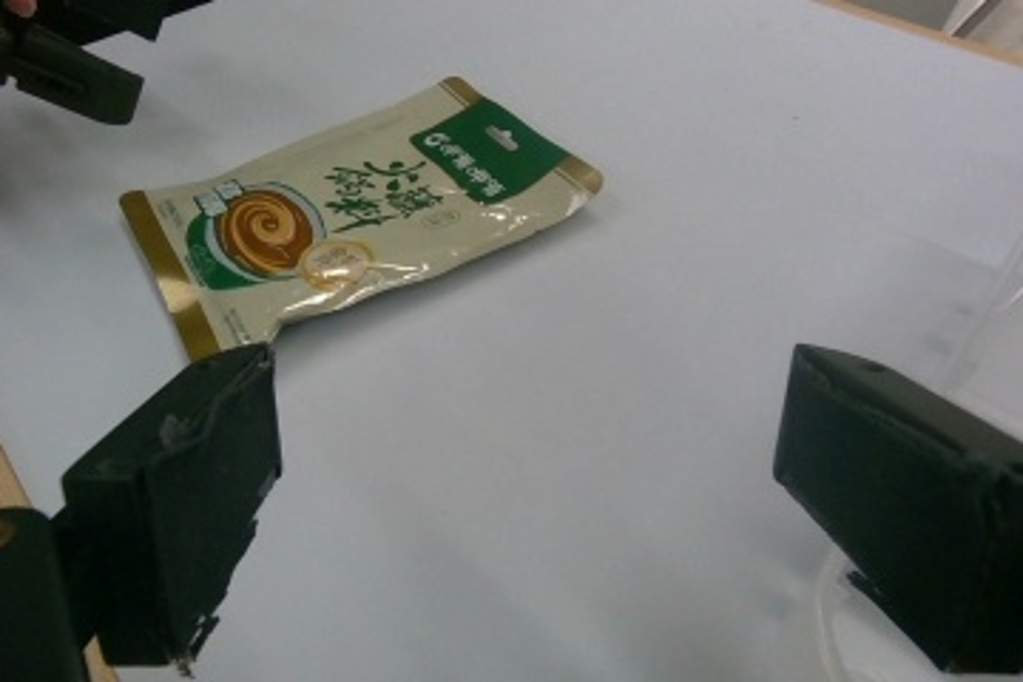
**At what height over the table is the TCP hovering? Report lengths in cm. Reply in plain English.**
I'd estimate 9.8 cm.

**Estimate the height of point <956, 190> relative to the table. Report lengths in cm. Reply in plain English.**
It's 0.0 cm up.

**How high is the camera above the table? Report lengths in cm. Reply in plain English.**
The camera is at 19.1 cm.

